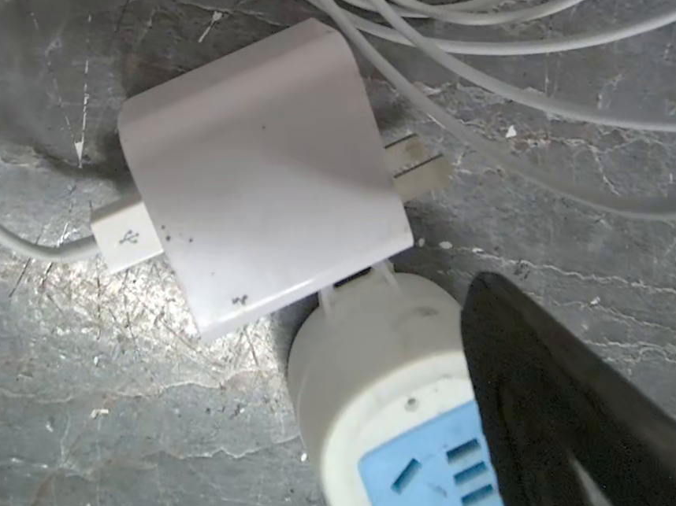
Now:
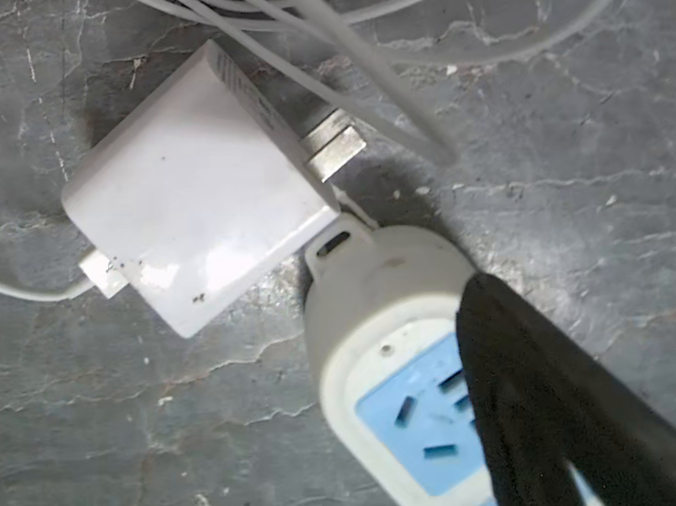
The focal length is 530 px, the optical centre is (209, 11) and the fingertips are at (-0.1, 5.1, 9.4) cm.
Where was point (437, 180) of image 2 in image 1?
[461, 238]
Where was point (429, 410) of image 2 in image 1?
[429, 478]
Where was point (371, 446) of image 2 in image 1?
[360, 505]
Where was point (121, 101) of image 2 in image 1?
[183, 53]
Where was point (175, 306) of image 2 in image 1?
[211, 302]
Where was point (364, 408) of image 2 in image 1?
[368, 463]
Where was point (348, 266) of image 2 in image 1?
[371, 304]
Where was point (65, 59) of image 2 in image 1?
out of view
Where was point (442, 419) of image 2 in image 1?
[438, 490]
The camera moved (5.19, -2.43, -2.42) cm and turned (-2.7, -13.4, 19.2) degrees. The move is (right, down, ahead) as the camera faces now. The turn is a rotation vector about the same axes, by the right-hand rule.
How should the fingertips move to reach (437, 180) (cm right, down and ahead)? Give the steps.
Match in image 1: (461, 238)
Lens distortion: small
Corrected for the turn = (461, 238) rotated by (2.7, 13.4, -19.2) degrees = (699, 114)
Parallax in x = 699 − 437 = 262 px
Pixels from centre = 699 − 209 = 490 px
Depth = (focal length × move right − pixels from centre × move ahead) / parallax = (530 × 5.19 − 490 × (-2.42)) / 262 = (2750.7 − (-1185.8)) / 262 = 3936.5 / 262 = 15.0 cm
Right of the camera ≈ 6.5 cm
Down from the camera ≈ 4.5 cm
From the fingertips = (right, down, depth) − fingertips = (6.5, 4.5, 15.0) − (-0.1, 5.1, 9.4) = (6.6, -0.6, 5.6) cm
Is that point where the fingertips would close? no
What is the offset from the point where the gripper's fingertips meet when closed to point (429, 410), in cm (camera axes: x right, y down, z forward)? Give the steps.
Match in image 1: (429, 478)
Lens distortion: small
Corrected for the turn = (429, 478) rotated by (2.7, 13.4, -19.2) degrees = (746, 381)
Parallax in x = 746 − 429 = 317 px
Pixels from centre = 746 − 209 = 537 px
Depth = (focal length × move right − pixels from centre × move ahead) / parallax = (530 × 5.19 − 537 × (-2.42)) / 317 = (2750.7 − (-1299.54)) / 317 = 4050.24 / 317 = 12.8 cm
Right of the camera ≈ 5.3 cm
Down from the camera ≈ 9.1 cm
From the fingertips = (right, down, depth) − fingertips = (5.3, 9.1, 12.8) − (-0.1, 5.1, 9.4) = (5.4, 4.0, 3.4) cm
Is that point where the fingertips would close? no
